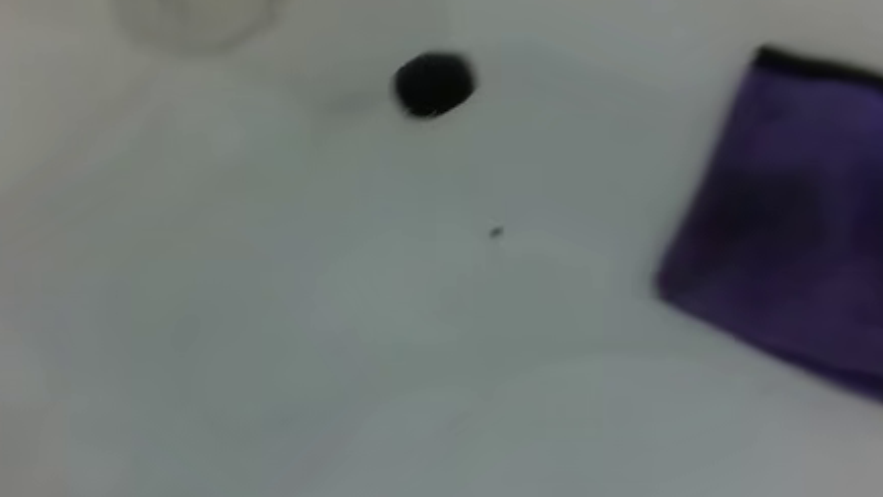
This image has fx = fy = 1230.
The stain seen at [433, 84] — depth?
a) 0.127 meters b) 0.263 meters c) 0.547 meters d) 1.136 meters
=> c) 0.547 meters
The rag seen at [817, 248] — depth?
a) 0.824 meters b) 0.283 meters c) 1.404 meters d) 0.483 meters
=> d) 0.483 meters
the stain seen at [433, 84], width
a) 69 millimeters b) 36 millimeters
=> b) 36 millimeters
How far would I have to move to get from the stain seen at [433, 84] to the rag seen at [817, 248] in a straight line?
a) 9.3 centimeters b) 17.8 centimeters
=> b) 17.8 centimeters
